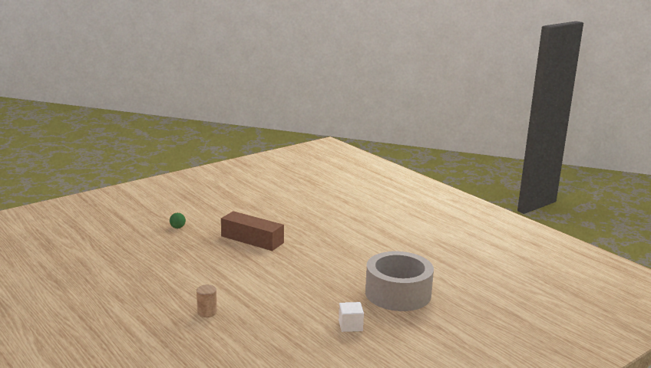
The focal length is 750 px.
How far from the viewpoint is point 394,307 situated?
110.6 cm

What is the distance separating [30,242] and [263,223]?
0.402 metres

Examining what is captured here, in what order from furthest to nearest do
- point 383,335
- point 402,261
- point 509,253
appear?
point 509,253 > point 402,261 > point 383,335

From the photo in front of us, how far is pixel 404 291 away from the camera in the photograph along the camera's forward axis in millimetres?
1095

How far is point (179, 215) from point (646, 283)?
2.625 feet

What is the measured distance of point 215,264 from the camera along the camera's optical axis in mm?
1227

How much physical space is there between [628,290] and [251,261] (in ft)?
1.996

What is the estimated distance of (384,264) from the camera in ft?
3.847

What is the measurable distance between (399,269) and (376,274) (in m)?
0.082

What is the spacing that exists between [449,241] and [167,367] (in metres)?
0.580

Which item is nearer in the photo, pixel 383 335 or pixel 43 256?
pixel 383 335

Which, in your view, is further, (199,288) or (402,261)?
(402,261)

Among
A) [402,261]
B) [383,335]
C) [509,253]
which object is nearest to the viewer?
[383,335]

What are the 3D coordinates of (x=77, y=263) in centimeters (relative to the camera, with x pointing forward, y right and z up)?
(121.9, -40.5, -13.0)

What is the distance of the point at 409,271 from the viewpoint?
3.861 feet

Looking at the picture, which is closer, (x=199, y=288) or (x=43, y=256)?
(x=199, y=288)

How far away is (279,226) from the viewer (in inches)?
50.68

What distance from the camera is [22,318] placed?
41.81 inches

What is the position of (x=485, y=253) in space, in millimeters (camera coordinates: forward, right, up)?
(1292, 277, -120)

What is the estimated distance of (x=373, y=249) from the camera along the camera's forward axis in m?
1.294

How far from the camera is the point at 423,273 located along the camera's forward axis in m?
1.119

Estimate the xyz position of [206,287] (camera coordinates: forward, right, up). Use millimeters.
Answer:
(1080, -172, -150)

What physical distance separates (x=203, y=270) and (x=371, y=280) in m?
0.281
